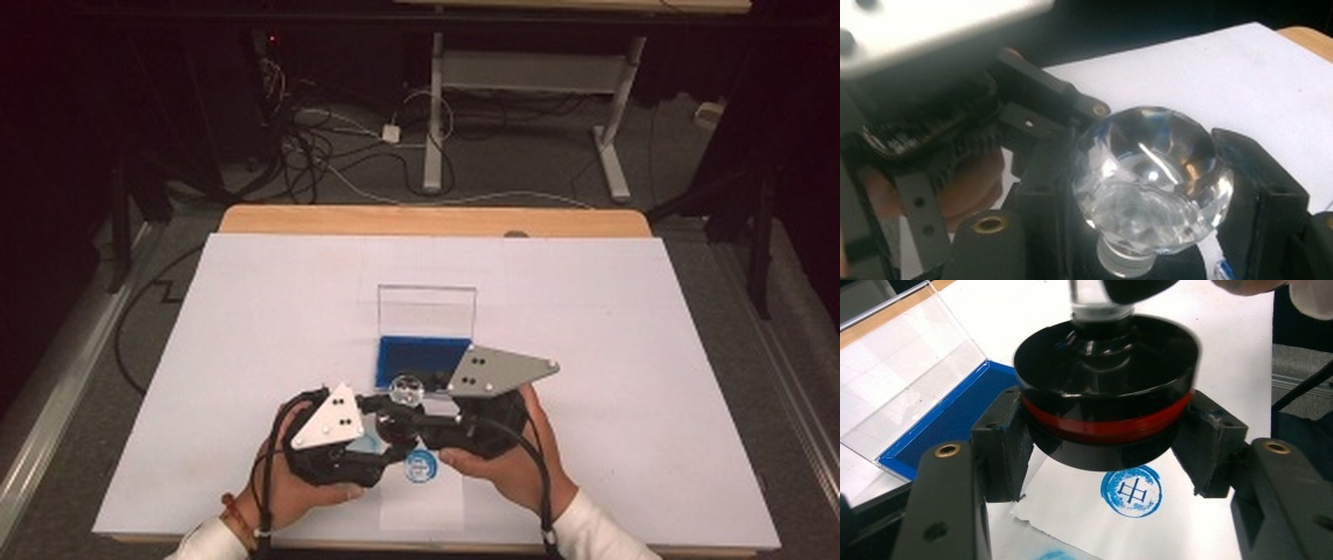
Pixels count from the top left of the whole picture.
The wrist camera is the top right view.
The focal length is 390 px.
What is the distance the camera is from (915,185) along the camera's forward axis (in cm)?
13.2

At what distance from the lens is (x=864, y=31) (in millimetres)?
91

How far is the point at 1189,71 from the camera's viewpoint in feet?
1.505

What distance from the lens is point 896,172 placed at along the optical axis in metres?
0.134

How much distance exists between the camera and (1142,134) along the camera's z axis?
3.41 inches

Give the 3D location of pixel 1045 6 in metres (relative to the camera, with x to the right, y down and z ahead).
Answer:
(-0.012, -0.038, 0.113)

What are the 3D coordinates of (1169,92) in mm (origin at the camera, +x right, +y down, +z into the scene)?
(91, -51, 426)

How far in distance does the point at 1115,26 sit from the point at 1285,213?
3.969 feet

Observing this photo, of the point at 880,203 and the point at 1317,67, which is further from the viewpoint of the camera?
the point at 1317,67

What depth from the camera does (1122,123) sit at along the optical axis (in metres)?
0.088

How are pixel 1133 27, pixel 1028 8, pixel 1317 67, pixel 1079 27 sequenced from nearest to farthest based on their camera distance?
pixel 1028 8, pixel 1317 67, pixel 1079 27, pixel 1133 27

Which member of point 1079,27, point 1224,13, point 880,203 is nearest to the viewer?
point 880,203

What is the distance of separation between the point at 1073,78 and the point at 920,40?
36.6 centimetres

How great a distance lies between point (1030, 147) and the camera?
0.160 m

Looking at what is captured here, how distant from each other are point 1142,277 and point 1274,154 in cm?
28.8

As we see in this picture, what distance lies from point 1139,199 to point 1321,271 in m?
0.035

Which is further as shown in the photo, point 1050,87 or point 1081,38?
point 1081,38

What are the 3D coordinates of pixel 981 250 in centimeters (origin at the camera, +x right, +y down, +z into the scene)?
(-1.7, 1.8, 6.5)

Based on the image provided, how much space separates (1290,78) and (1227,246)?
1.364ft

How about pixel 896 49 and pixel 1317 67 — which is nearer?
pixel 896 49

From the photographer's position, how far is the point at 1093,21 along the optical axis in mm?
1176

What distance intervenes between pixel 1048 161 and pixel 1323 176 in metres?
0.310

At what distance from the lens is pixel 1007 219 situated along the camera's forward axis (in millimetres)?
73
